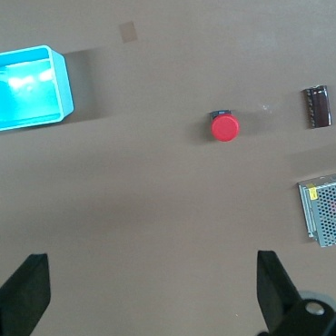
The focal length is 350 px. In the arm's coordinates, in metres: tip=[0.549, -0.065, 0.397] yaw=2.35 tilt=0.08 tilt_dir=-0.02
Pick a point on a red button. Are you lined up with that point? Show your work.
Red button: at (224, 126)
Spot straight below the gripper: (184, 130)
Error right in the picture ≈ 0.059 m
Error up in the picture ≈ 0.015 m
Picture right, in the arm's axes = (cos(yaw), sin(yaw)) = (cos(2.35), sin(2.35)) = (-0.703, 0.711)
Picture up, in the arm's axes = (-sin(yaw), cos(yaw)) = (-0.711, -0.703)
Move = error right × picture right + error up × picture up = 0.059 × (-0.703, 0.711) + 0.015 × (-0.711, -0.703) = (-0.052, 0.031) m
Goal = tip + move = (0.549, -0.065) + (-0.052, 0.031) = (0.497, -0.034) m
Distance to move = √((-0.052)² + 0.031²) = 0.061 m
Lined up (within 0.02 m)? 0.061 ≥ 0.02, so no
